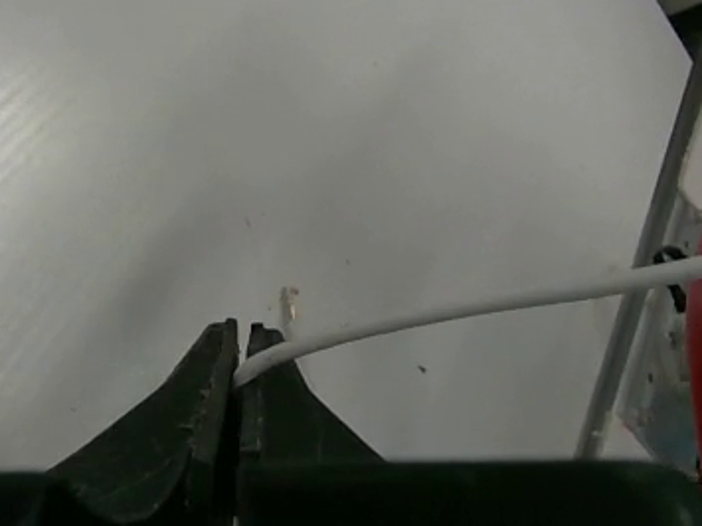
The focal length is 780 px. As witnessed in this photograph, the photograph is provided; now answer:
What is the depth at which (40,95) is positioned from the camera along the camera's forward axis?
0.267 m

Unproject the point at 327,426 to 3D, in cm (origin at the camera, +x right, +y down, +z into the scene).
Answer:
(-0.3, 2.0, 9.5)

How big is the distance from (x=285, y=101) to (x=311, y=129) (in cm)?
1.8

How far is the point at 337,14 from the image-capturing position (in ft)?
1.251

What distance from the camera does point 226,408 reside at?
0.101 metres

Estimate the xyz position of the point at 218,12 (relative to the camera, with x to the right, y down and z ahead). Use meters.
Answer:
(-0.058, -0.109, 0.330)

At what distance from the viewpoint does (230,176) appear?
0.320 meters

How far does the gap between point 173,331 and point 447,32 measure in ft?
0.818

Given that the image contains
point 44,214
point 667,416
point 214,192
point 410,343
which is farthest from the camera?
point 667,416

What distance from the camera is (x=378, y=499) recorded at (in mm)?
34

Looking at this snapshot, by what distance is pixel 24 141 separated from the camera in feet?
0.854

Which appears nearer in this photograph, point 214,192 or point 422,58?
point 214,192

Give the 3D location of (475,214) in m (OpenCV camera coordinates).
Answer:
(0.067, -0.027, 0.430)

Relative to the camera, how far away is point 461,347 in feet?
1.324

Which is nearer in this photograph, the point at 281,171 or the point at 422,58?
the point at 281,171

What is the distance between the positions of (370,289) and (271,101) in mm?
98

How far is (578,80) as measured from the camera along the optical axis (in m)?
0.533

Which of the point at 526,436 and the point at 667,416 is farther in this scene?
the point at 667,416

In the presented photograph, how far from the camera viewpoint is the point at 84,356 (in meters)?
0.263

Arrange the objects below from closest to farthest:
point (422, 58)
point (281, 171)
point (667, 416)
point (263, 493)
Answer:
point (263, 493) < point (281, 171) < point (422, 58) < point (667, 416)

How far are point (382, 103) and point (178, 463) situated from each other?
330 mm

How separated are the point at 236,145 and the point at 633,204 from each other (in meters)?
0.336

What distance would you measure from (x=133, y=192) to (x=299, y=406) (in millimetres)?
205
